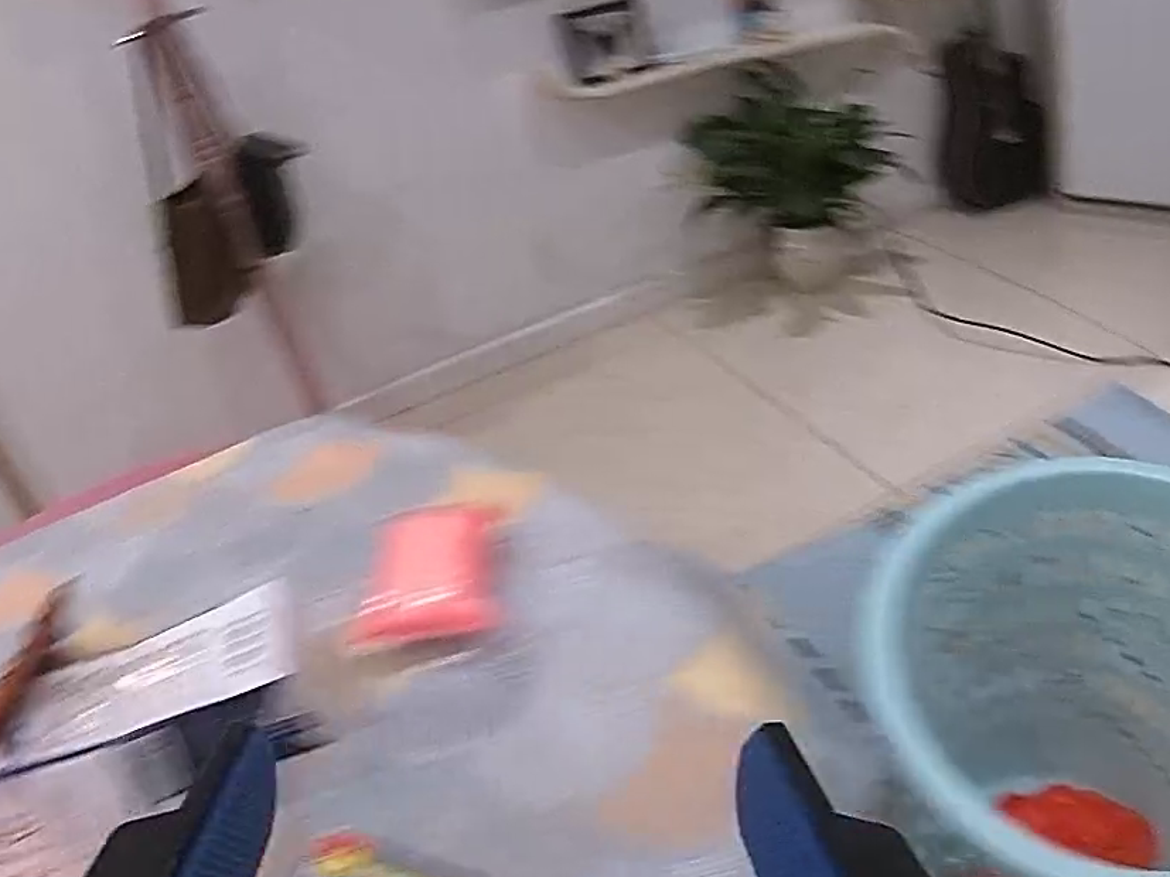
(1) Cropping away the half of the image without the part of the basket at pixel (x=1115, y=700), which half would be kept, left or right?
Solution: right
(2) Would the basket at pixel (x=1115, y=700) sit on the left once the photo is rotated through 180 degrees?
Solution: yes
